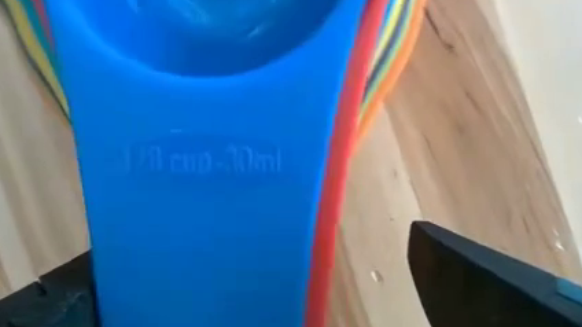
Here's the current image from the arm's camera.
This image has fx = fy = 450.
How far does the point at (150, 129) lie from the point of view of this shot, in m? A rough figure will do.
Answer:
0.06 meters.
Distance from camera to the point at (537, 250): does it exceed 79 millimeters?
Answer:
Yes.
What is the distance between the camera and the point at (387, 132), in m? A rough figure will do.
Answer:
0.15 meters.
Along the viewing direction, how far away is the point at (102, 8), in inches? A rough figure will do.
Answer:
3 inches.
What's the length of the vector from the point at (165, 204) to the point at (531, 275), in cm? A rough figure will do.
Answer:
6 centimeters.
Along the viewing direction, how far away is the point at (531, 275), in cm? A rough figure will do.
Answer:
8 centimeters.
